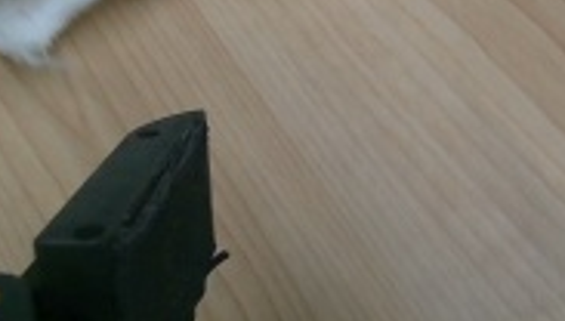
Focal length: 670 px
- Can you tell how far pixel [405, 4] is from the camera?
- 17.3 cm
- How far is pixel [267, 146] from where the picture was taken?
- 15.5 cm
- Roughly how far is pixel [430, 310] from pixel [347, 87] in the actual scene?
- 5.5 cm
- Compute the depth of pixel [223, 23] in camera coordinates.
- 16.5 cm
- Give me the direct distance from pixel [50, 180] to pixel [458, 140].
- 9.3 cm
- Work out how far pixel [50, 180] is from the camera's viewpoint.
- 14.8 cm
